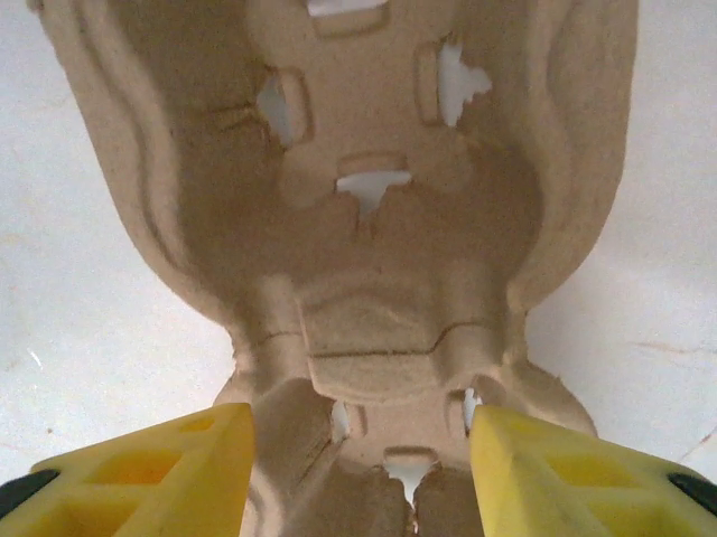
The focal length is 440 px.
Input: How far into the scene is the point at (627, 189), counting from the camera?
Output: approximately 12.0 cm
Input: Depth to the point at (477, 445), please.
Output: approximately 9.0 cm
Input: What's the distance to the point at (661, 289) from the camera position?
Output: approximately 12.8 cm
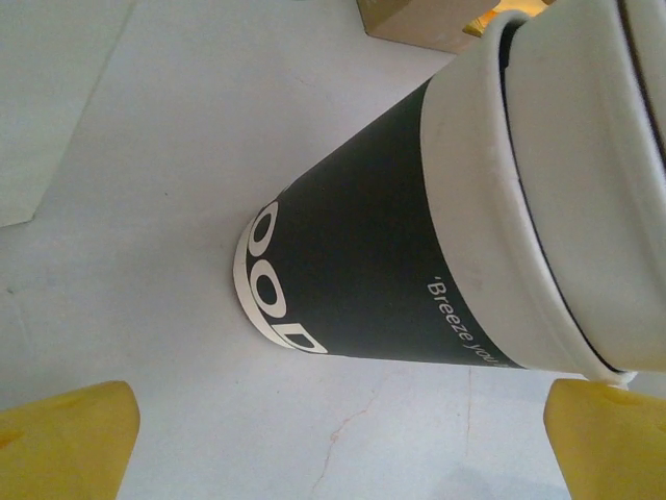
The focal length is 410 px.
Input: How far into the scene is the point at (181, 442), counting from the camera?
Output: approximately 13.1 cm
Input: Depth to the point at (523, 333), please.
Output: approximately 7.2 cm
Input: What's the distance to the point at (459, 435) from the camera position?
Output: approximately 22.9 cm
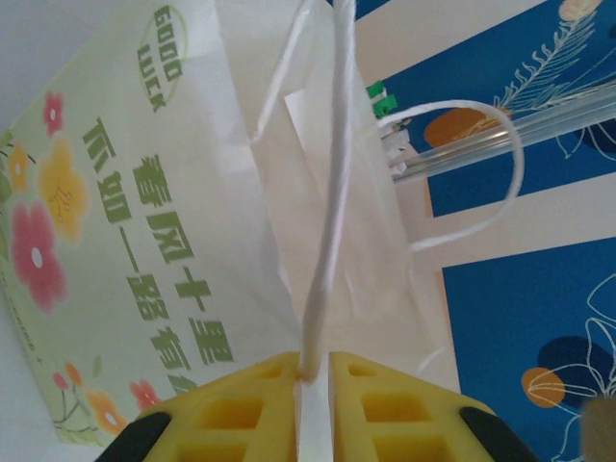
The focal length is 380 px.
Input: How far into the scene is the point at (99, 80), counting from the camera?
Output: approximately 15.5 cm
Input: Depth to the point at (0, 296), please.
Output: approximately 27.0 cm
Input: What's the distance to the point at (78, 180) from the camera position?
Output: approximately 17.6 cm
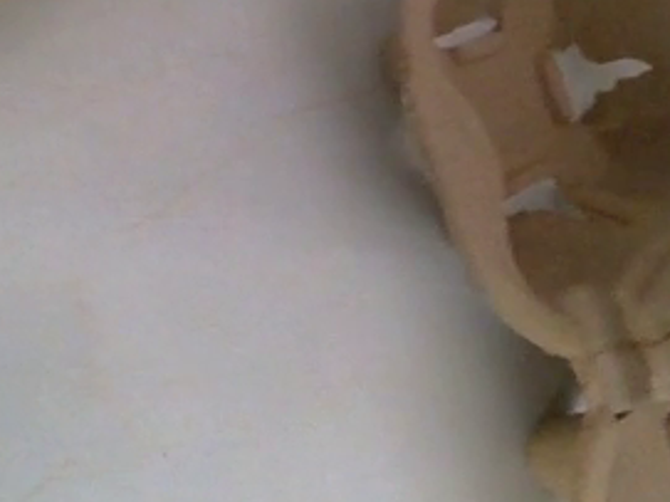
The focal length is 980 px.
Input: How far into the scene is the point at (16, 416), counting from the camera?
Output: approximately 19.9 cm
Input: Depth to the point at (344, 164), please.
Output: approximately 23.5 cm
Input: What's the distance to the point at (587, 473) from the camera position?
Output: approximately 21.5 cm
